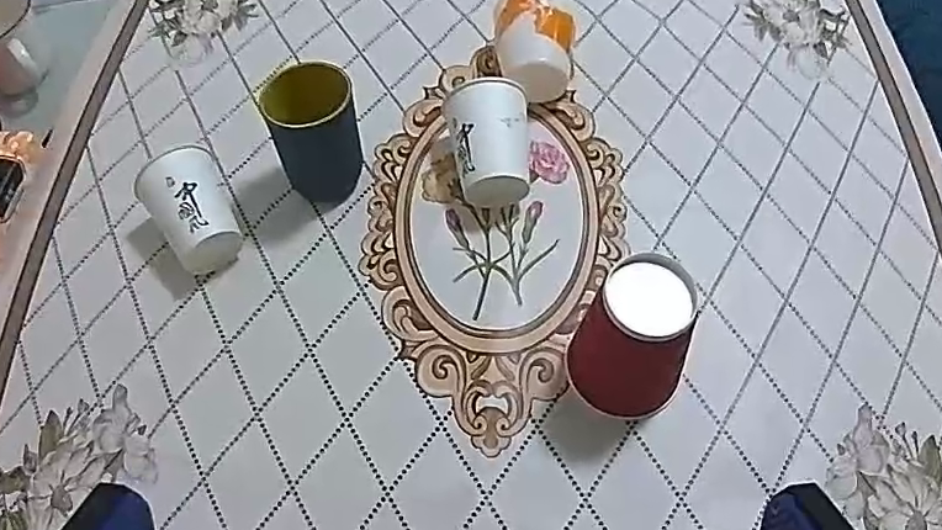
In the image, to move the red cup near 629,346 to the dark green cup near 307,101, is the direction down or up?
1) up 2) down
1)

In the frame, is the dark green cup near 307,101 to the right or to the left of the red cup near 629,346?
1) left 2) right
1)

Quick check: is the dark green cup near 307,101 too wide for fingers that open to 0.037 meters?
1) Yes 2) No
1)

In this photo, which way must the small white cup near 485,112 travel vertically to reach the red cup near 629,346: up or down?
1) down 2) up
1)

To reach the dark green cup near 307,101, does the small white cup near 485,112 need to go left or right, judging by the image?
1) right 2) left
2)

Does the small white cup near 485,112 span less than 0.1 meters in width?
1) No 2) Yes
2)

